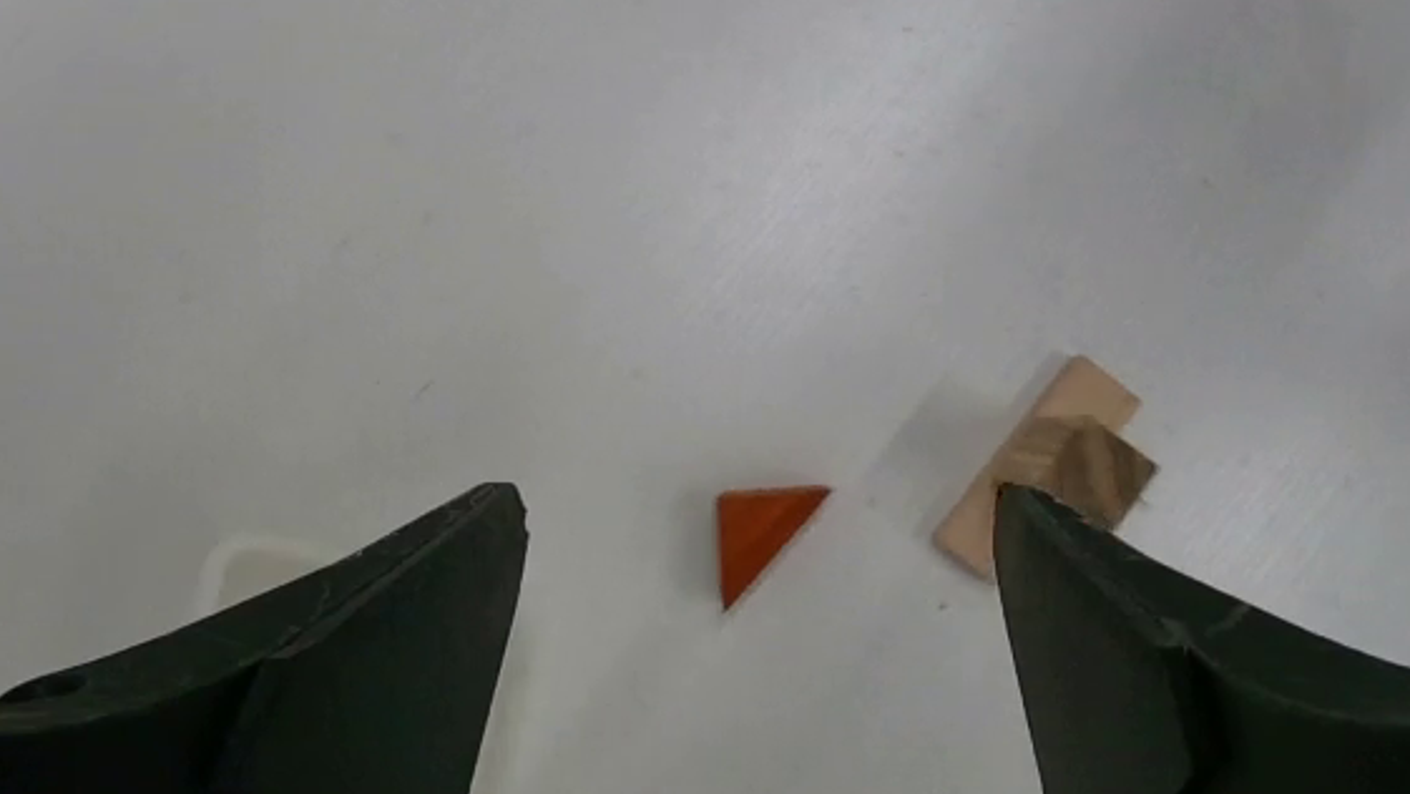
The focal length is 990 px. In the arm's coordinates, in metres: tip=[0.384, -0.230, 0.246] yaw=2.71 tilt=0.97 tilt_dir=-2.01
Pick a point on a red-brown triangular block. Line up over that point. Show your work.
Red-brown triangular block: pixel (757, 521)
Going straight down, the gripper lands at: (769, 490)
Error right in the image: about -0.005 m
Error up in the image: about -0.011 m
Image right, in the arm's axes = (cos(yaw), sin(yaw)) = (cos(2.71), sin(2.71)) = (-0.908, 0.418)
Image up, in the arm's axes = (-sin(yaw), cos(yaw)) = (-0.418, -0.908)
Move = error right * image right + error up * image up = -0.005 * (-0.908, 0.418) + (-0.011) * (-0.418, -0.908) = (0.009, 0.008) m
Target = tip + move = (0.384, -0.230) + (0.009, 0.008) = (0.393, -0.222) m
Length of the move = sqrt(0.009^2 + 0.008^2) = 0.012 m
Lined up already (within 0.02 m)? 0.012 < 0.02, so yes
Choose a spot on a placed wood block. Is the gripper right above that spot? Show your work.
Placed wood block: pixel (1087, 390)
Going straight down, the gripper lands at: (769, 490)
Error right in the image: about 0.120 m
Error up in the image: about 0.036 m
Image right, in the arm's axes = (cos(yaw), sin(yaw)) = (cos(2.71), sin(2.71)) = (-0.908, 0.418)
Image up, in the arm's axes = (-sin(yaw), cos(yaw)) = (-0.418, -0.908)
Move = error right * image right + error up * image up = 0.120 * (-0.908, 0.418) + 0.036 * (-0.418, -0.908) = (-0.124, 0.017) m
Target = tip + move = (0.384, -0.230) + (-0.124, 0.017) = (0.260, -0.213) m
Length of the move = sqrt((-0.124)^2 + 0.017^2) = 0.125 m
Lined up (within 0.02 m)? 0.125 >= 0.02, so no
